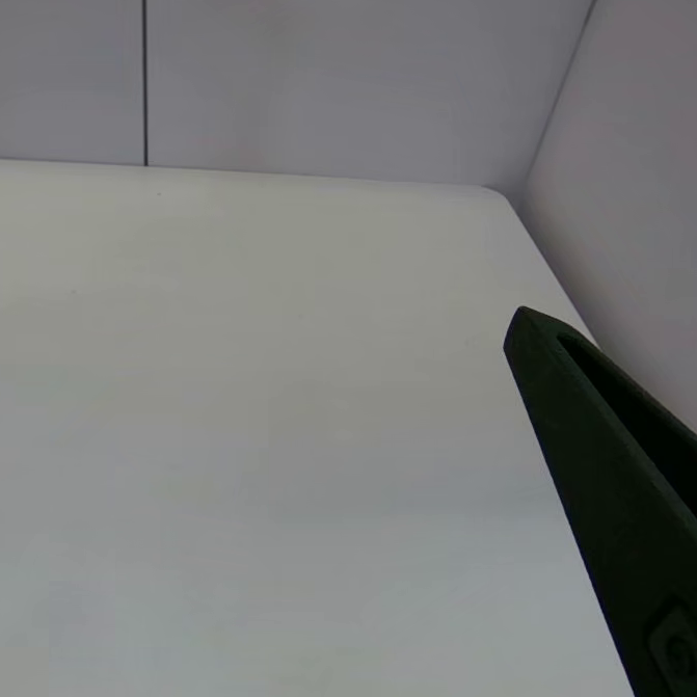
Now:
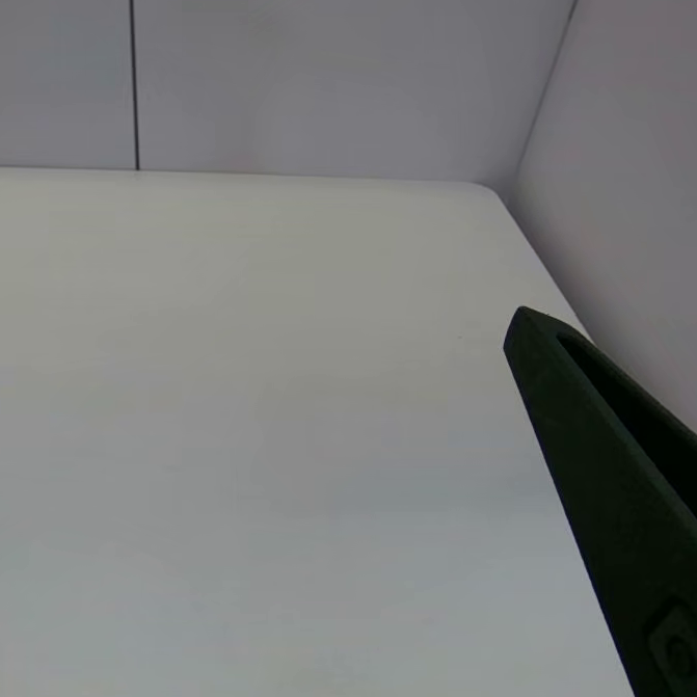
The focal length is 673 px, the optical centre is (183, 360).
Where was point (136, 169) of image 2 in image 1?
[144, 165]
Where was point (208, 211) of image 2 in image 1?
[214, 208]
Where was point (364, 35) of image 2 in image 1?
[375, 34]
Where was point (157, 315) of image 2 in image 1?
[160, 311]
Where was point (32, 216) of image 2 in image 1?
[38, 209]
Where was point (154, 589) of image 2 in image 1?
[151, 587]
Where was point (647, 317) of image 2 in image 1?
[653, 324]
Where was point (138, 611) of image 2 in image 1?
[135, 608]
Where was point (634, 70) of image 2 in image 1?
[646, 74]
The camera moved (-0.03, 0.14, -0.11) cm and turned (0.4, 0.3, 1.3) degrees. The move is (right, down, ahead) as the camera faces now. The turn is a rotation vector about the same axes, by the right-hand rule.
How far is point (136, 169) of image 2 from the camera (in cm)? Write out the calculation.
In image 1: (144, 165)
Lens distortion: small
Corrected for the turn = (144, 165) rotated by (-0.4, -0.3, -1.3) degrees = (136, 171)
Parallax in y = 171 - 169 = 2 px, too small to triangulate
Depth by eye ≈ 71.4 cm
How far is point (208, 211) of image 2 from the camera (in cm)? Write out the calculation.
In image 1: (214, 208)
Lens distortion: small
Corrected for the turn = (214, 208) rotated by (-0.4, -0.3, -1.3) degrees = (207, 212)
Parallax in x = 207 - 208 = -1 px, too small to triangulate
Depth by eye ≈ 64.8 cm
